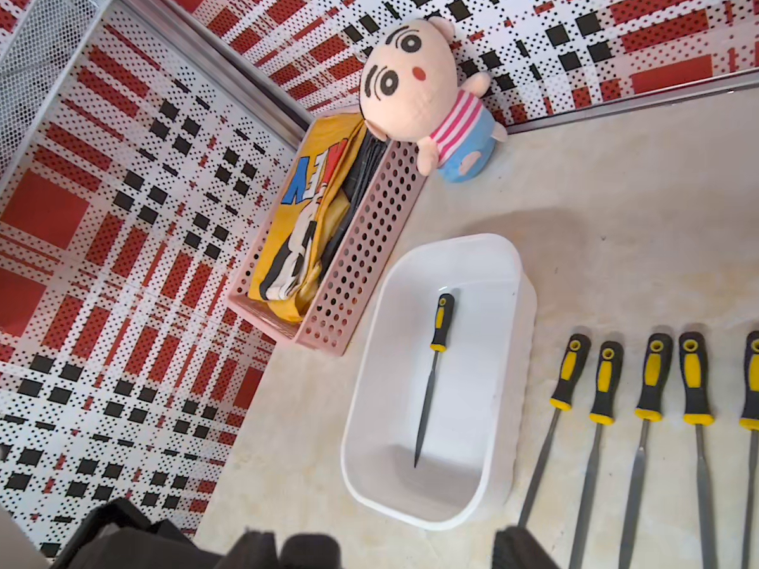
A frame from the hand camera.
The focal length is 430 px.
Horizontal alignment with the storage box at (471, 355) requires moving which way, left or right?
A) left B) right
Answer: B)
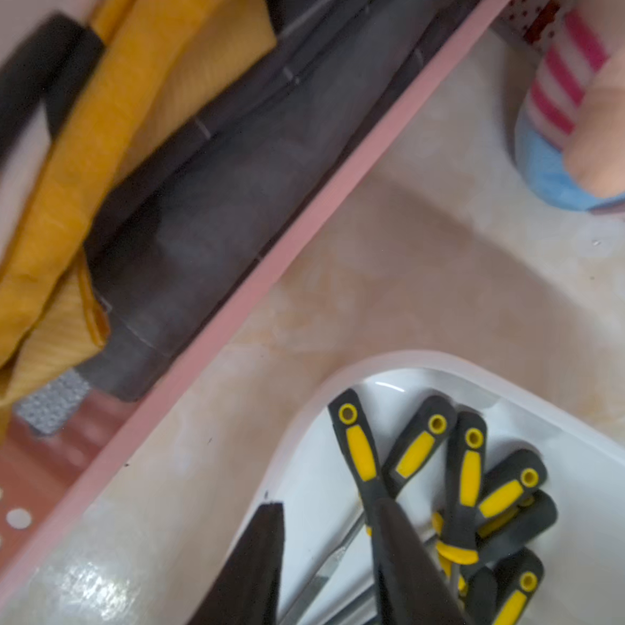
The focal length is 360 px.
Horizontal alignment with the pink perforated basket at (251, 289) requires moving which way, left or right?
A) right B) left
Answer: B)
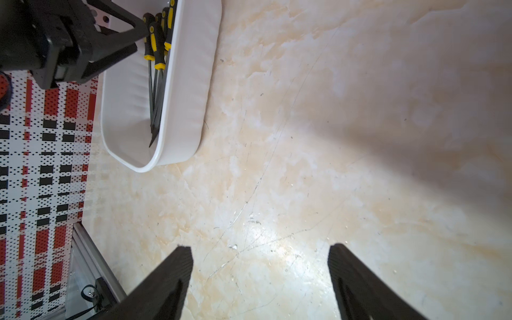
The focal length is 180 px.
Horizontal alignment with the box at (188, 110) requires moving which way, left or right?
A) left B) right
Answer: A)
